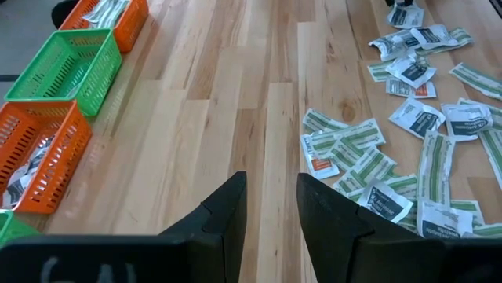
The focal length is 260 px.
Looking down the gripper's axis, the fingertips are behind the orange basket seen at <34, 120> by 10.4in.
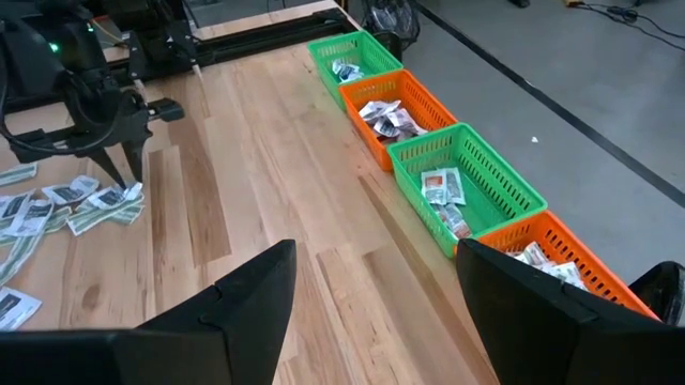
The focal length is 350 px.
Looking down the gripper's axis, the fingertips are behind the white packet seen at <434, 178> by 12.8in.
